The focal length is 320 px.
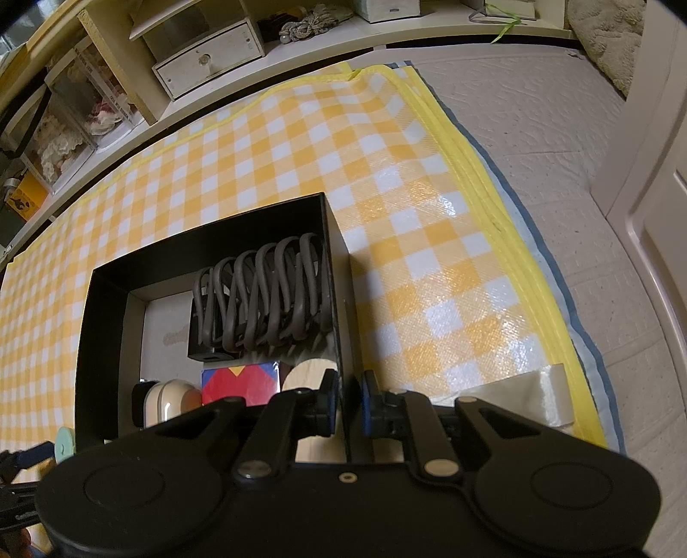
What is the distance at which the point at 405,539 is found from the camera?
0.039 metres

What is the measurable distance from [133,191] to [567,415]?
0.446 metres

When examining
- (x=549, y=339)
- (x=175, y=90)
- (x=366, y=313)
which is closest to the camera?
(x=549, y=339)

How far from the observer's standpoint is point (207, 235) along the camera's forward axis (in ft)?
0.596

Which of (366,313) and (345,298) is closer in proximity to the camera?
(345,298)

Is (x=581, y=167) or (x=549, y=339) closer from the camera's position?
(x=549, y=339)

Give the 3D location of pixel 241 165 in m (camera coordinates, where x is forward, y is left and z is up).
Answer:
(0.277, 0.105, 0.127)

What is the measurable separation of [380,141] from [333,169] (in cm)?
4.6

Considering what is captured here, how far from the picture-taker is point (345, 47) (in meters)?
0.346

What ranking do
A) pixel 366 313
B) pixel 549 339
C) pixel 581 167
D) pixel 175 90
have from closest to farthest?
pixel 549 339 → pixel 366 313 → pixel 581 167 → pixel 175 90

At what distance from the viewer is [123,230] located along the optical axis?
285mm

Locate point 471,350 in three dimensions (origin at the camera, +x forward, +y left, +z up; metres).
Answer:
(0.169, -0.068, -0.030)

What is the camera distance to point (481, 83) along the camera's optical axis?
0.294 m

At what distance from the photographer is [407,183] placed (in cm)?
22.5

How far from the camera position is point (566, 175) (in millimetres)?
234

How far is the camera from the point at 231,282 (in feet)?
0.602

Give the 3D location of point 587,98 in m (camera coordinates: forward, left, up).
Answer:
(0.262, -0.303, 0.255)

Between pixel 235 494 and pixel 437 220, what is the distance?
20.2cm

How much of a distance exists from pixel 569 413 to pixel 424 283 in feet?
0.382

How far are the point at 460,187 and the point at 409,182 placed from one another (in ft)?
0.126

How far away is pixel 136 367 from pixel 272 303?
0.159 meters

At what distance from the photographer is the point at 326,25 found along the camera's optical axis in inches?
15.03
